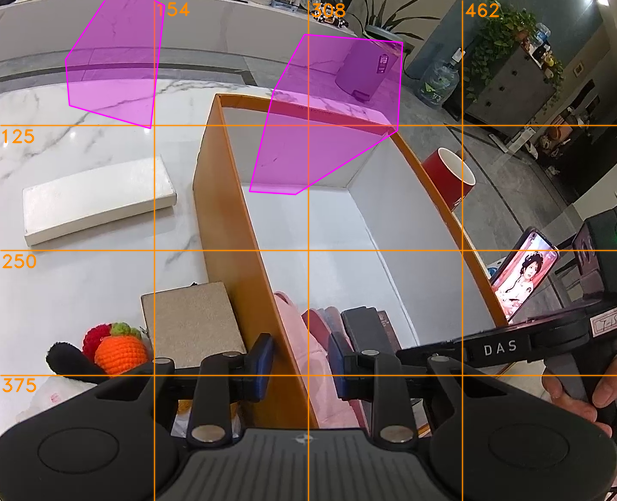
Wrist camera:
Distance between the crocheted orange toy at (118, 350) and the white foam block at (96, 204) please 14.4 centimeters or so.
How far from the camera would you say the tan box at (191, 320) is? The depth is 18.9 centimeters.
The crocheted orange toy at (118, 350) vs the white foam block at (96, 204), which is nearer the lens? Pretty sure it's the crocheted orange toy.
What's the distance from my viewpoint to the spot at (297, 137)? About 33.0 centimeters.
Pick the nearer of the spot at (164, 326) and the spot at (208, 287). That would be the spot at (164, 326).
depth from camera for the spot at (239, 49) The spot at (239, 49) sits about 145.1 centimeters away.
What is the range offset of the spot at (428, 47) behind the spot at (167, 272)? Depth difference is 170.4 centimeters.
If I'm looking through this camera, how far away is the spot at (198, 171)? Looks like 30.8 centimeters.
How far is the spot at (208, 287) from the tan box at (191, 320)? Somewhere around 2.8 centimeters.
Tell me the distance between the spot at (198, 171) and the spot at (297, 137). Best guess: 11.2 centimeters.
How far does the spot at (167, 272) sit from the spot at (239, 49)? The distance is about 164.3 centimeters.
